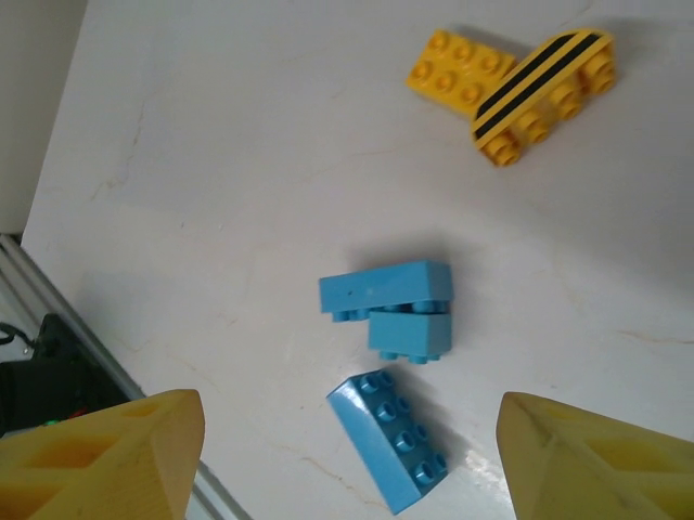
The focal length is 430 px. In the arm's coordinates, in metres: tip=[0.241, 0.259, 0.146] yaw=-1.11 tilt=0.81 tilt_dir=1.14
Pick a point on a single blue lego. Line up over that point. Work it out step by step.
Single blue lego: pixel (396, 455)
Going straight down, the gripper lands at: (502, 360)
Gap right in the picture: about -0.042 m
Gap up in the picture: about -0.044 m
Picture right, in the arm's axes = (cos(yaw), sin(yaw)) = (cos(-1.11), sin(-1.11)) = (0.445, -0.896)
Picture up, in the arm's axes = (-sin(yaw), cos(yaw)) = (0.896, 0.445)
Move = gap right * picture right + gap up * picture up = -0.042 * (0.445, -0.896) + (-0.044) * (0.896, 0.445) = (-0.058, 0.018) m
Goal = tip + move = (0.241, 0.259) + (-0.058, 0.018) = (0.183, 0.277) m
Distance to move = sqrt((-0.058)^2 + 0.018^2) = 0.061 m
Lined up before the move (within 0.02 m)? 0.061 >= 0.02, so no
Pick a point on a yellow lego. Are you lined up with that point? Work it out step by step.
Yellow lego: pixel (461, 65)
Going straight down, the gripper lands at: (502, 360)
Gap right in the picture: about -0.008 m
Gap up in the picture: about 0.144 m
Picture right, in the arm's axes = (cos(yaw), sin(yaw)) = (cos(-1.11), sin(-1.11)) = (0.445, -0.896)
Picture up, in the arm's axes = (-sin(yaw), cos(yaw)) = (0.896, 0.445)
Move = gap right * picture right + gap up * picture up = -0.008 * (0.445, -0.896) + 0.144 * (0.896, 0.445) = (0.125, 0.071) m
Goal = tip + move = (0.241, 0.259) + (0.125, 0.071) = (0.366, 0.330) m
Distance to move = sqrt(0.125^2 + 0.071^2) = 0.144 m
Lined up (within 0.02 m)? 0.144 >= 0.02, so no
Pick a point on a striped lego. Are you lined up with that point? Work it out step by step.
Striped lego: pixel (542, 92)
Going straight down, the gripper lands at: (502, 360)
Gap right in the picture: about 0.029 m
Gap up in the picture: about 0.113 m
Picture right, in the arm's axes = (cos(yaw), sin(yaw)) = (cos(-1.11), sin(-1.11)) = (0.445, -0.896)
Picture up, in the arm's axes = (-sin(yaw), cos(yaw)) = (0.896, 0.445)
Move = gap right * picture right + gap up * picture up = 0.029 * (0.445, -0.896) + 0.113 * (0.896, 0.445) = (0.114, 0.024) m
Goal = tip + move = (0.241, 0.259) + (0.114, 0.024) = (0.355, 0.283) m
Distance to move = sqrt(0.114^2 + 0.024^2) = 0.116 m
Lined up (within 0.02 m)? 0.116 >= 0.02, so no
